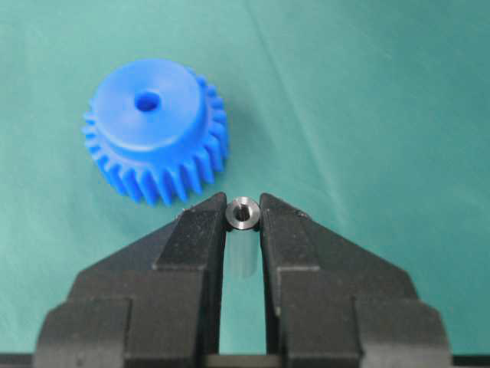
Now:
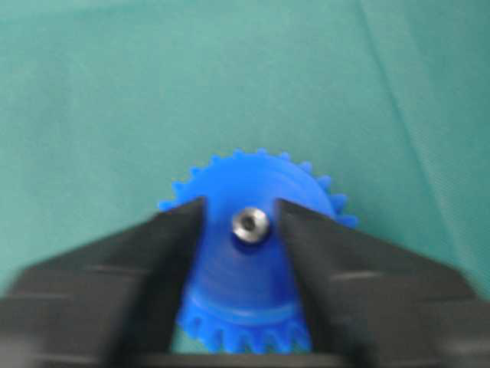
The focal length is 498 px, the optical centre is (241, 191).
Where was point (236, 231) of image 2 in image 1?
moved
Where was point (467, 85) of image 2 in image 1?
[314, 23]
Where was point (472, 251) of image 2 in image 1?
[313, 125]
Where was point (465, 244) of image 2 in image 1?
[308, 122]
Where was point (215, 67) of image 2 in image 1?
[134, 25]
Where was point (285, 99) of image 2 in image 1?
[185, 41]
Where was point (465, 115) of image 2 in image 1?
[312, 42]
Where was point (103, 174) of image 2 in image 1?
[55, 101]
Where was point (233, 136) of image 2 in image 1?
hidden
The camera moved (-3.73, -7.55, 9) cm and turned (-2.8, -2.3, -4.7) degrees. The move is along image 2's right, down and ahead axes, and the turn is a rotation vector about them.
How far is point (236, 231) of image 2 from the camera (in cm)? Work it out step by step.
In image 1: it moved, so can't triangulate
Depth by eye ≈ 16.7 cm
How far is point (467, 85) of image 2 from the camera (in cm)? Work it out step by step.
In image 1: (314, 23)
Lens distortion: small
With the camera's turn undone = (314, 23) rotated by (2.8, 2.3, 4.7) degrees = (351, 2)
Parallax in x = 351 - 467 = -116 px
Pixels from centre = 351 - 241 = 110 px
Depth = (focal length · move right - pixels from centre · move ahead) / parallax = (498 · (-3.73) - 110 · 9) / (-116) = (-1857.54 - 990) / (-116) = -2847.54 / (-116) = 24.5 cm
